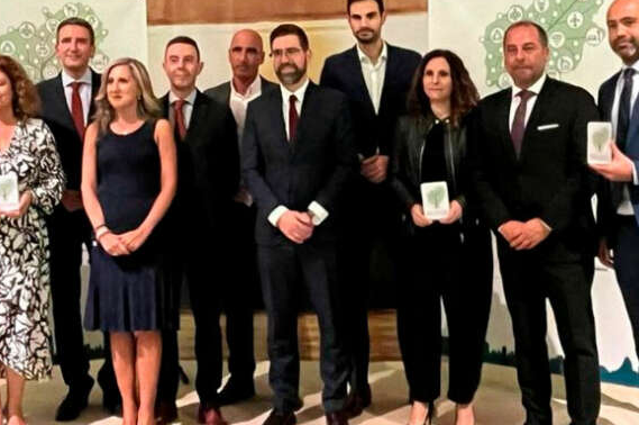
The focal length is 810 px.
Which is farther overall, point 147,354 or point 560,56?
point 560,56

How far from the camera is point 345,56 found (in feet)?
13.8

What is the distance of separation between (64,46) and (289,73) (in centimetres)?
115

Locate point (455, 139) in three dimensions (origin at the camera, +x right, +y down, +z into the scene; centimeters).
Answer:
(61, -33, 368)

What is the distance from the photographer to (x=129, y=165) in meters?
3.53

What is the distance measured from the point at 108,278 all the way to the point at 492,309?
106 inches

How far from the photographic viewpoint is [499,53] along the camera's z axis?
494 cm

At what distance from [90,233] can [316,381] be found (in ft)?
5.58

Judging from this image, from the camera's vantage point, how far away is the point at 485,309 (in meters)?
3.71

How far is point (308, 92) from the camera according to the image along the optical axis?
372 centimetres

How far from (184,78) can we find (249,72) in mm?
363

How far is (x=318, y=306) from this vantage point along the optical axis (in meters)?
3.72

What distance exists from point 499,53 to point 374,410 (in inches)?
88.1

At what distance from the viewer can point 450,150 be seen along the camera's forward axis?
368cm

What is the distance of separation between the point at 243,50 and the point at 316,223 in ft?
3.39

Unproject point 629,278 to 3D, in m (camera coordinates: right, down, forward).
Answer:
(1.24, 0.26, 3.38)

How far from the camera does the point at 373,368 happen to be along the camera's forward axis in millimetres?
5344

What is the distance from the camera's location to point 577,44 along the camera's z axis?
474cm

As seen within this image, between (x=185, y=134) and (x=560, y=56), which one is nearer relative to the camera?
(x=185, y=134)

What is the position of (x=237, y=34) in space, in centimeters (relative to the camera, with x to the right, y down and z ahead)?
(-42, -91, 405)

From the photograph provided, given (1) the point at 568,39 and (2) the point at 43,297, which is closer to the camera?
(2) the point at 43,297
